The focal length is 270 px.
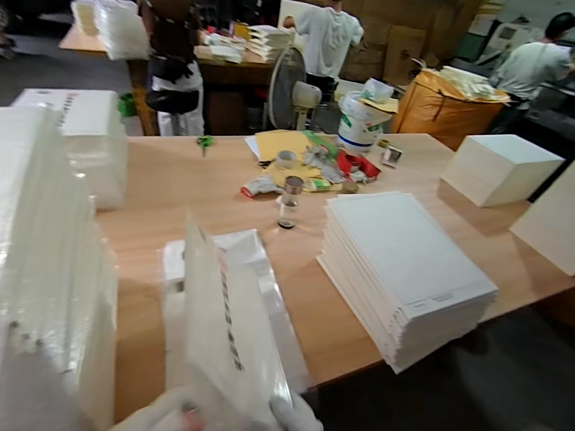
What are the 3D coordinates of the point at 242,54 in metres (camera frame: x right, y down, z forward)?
(-0.399, -1.423, 2.358)

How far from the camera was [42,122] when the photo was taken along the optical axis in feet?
1.286

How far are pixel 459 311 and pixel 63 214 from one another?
0.788 m

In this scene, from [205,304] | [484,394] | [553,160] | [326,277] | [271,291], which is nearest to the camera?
[205,304]

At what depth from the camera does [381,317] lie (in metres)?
0.599

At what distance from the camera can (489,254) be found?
1075mm

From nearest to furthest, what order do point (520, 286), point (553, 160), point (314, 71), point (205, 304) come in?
point (205, 304) → point (520, 286) → point (553, 160) → point (314, 71)

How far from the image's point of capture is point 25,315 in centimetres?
27.1

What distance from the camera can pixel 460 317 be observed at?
597 mm

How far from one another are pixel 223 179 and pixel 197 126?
4.561ft

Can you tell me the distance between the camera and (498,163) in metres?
1.042

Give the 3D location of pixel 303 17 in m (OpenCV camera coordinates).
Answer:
(0.130, -1.567, 2.111)

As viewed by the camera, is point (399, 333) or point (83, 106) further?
point (83, 106)

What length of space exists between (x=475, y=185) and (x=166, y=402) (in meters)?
1.341

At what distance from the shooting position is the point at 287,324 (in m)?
0.677

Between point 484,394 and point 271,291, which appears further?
point 484,394

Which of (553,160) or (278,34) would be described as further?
(278,34)

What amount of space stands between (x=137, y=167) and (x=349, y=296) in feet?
3.162

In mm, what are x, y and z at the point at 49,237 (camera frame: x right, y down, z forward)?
(-325, 30, 367)

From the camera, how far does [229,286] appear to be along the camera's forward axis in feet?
1.875

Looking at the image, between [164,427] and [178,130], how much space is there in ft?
6.887

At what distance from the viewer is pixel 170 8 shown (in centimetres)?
171.1

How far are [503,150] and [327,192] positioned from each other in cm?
79.1
